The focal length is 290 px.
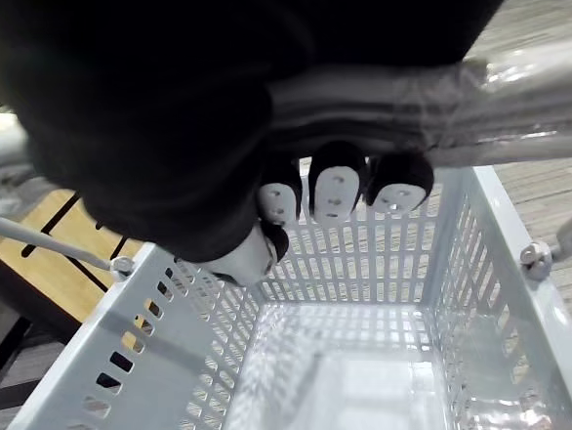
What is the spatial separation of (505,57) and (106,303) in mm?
237

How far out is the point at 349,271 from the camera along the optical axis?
0.349 meters

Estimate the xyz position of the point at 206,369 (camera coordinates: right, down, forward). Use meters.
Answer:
(-0.082, 0.159, 0.291)

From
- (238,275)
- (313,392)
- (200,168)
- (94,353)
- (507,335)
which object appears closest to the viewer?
(200,168)

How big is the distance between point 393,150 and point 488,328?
14.0cm

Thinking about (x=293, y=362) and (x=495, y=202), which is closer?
(x=495, y=202)

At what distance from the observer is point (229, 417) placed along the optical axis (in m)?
0.310

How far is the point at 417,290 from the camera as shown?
324mm

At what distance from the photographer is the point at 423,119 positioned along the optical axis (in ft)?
0.239

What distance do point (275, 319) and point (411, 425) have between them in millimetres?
176

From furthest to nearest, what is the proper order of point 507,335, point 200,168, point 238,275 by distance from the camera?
point 507,335 → point 238,275 → point 200,168

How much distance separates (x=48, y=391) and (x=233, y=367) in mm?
220

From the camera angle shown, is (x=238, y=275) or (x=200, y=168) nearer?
(x=200, y=168)

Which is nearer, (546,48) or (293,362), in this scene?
(546,48)

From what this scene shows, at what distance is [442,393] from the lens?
280 mm

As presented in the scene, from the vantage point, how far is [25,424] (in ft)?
0.460

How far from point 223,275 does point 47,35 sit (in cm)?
7.8

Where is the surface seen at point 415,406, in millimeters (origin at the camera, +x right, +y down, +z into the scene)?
(124, 183, 277)

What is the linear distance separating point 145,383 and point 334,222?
0.686 feet

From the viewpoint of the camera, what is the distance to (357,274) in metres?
0.345

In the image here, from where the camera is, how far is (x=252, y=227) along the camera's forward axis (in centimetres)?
8.5

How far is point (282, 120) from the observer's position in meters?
0.077

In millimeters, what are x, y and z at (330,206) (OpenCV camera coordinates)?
(14, -2, 92)
